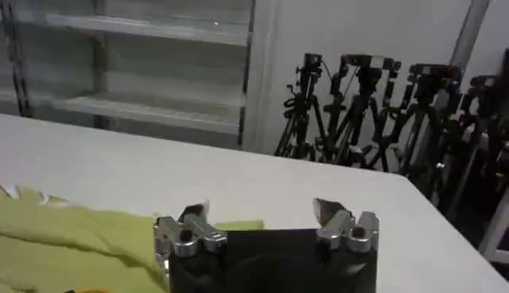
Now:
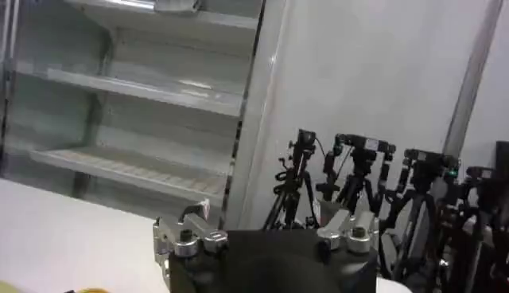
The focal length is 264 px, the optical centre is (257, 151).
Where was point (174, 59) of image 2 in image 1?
out of view
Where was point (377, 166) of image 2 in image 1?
[382, 84]
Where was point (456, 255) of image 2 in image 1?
[453, 162]
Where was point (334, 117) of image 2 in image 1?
[339, 38]
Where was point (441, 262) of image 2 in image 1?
[439, 165]
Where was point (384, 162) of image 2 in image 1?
[389, 79]
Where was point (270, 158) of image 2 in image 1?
[277, 87]
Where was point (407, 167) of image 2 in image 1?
[412, 83]
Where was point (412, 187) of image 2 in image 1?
[415, 101]
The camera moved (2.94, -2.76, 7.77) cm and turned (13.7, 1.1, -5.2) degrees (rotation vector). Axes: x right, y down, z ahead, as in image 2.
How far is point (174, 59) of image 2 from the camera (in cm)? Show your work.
In image 1: out of view, so can't triangulate
Estimated depth ≈ 142.7 cm
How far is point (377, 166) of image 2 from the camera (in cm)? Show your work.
In image 1: (382, 84)
Lens distortion: small
With the camera's turn undone = (382, 84) rotated by (-13.7, -1.1, 5.2) degrees = (375, 160)
Shift in y = 160 − 166 = -6 px, too small to triangulate
Estimated depth ≈ 145.1 cm
